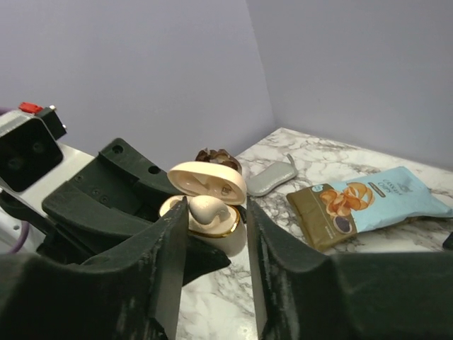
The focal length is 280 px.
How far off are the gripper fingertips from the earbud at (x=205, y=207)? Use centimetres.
0.7 cm
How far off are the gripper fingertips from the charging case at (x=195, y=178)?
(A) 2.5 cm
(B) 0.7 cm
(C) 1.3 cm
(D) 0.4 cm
(A)
